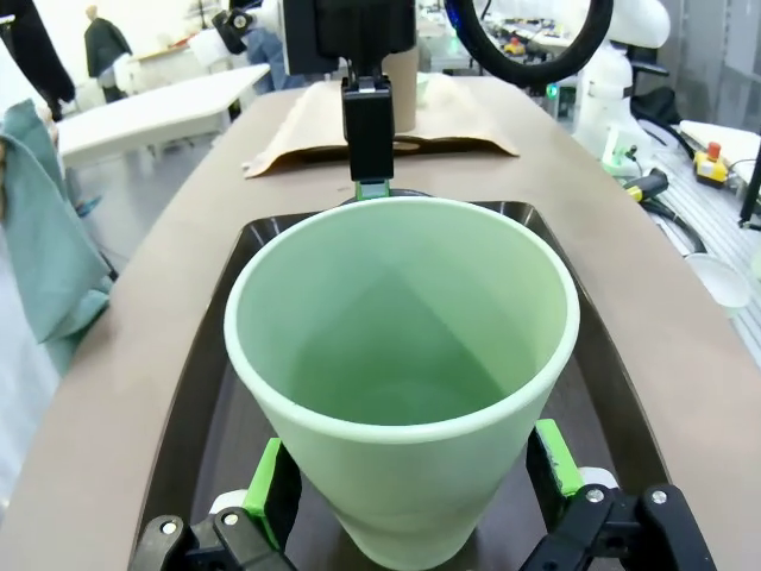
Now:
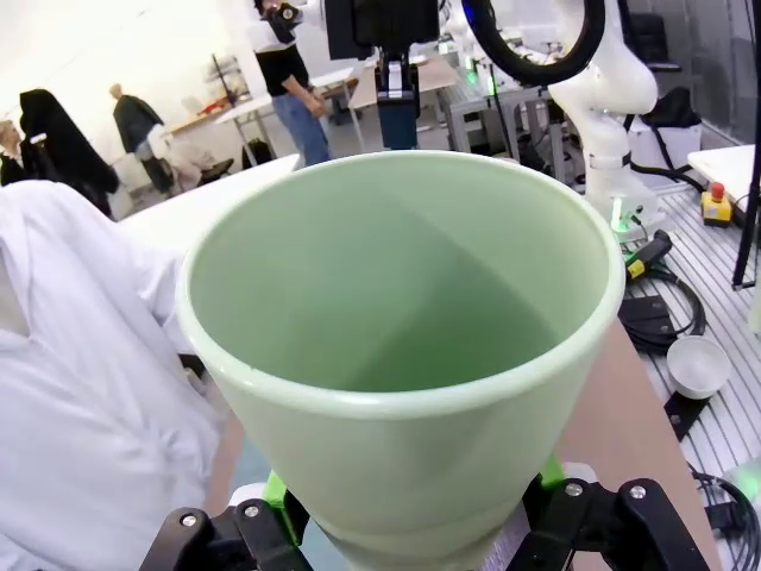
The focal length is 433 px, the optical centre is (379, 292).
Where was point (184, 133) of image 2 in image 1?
[151, 63]
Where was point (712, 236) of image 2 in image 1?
[706, 192]
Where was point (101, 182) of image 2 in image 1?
[57, 91]
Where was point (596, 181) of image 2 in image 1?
[592, 110]
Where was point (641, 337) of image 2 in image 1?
hidden
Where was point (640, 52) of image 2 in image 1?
[629, 52]
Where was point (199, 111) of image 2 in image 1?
[170, 44]
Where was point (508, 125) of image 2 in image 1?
hidden
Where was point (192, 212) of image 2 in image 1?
[145, 105]
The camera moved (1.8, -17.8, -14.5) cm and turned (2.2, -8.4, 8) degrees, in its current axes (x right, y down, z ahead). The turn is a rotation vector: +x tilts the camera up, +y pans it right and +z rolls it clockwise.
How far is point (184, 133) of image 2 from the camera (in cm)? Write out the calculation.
Match in image 1: (151, 63)
Lens distortion: too large to triangulate
Depth by eye ≈ 397.4 cm
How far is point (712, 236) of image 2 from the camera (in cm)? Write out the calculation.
Match in image 1: (706, 192)
Lens distortion: too large to triangulate
Depth by eye ≈ 81.6 cm
